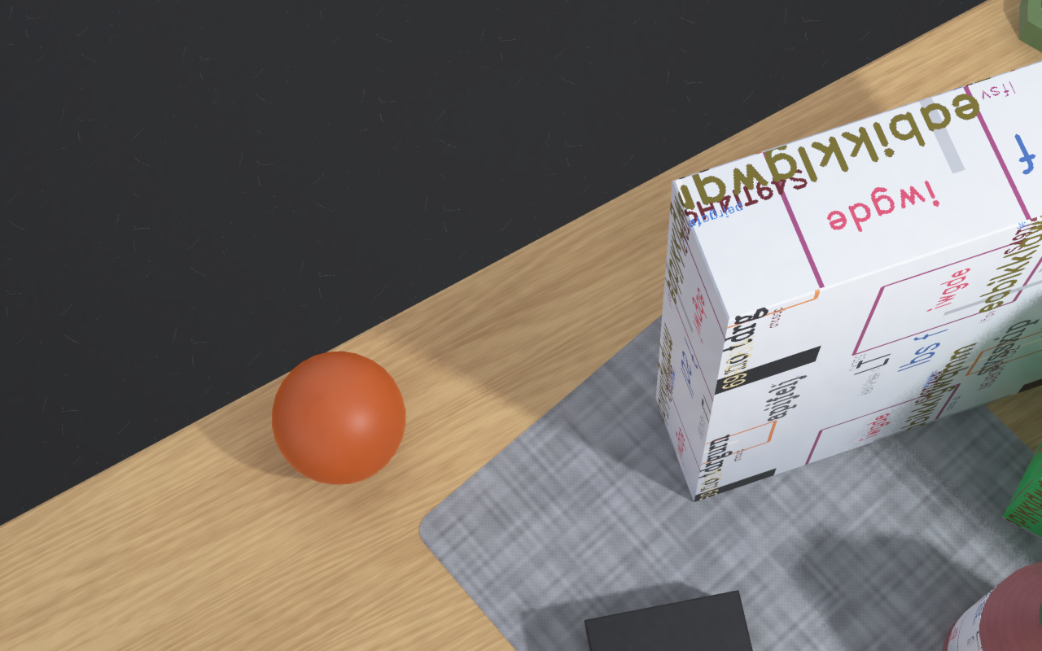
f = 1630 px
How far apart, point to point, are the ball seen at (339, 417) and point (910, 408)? 275 millimeters.
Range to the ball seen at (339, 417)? 780 millimeters.
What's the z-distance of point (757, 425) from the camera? 716 millimeters.
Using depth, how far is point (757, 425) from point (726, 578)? 124 millimeters.
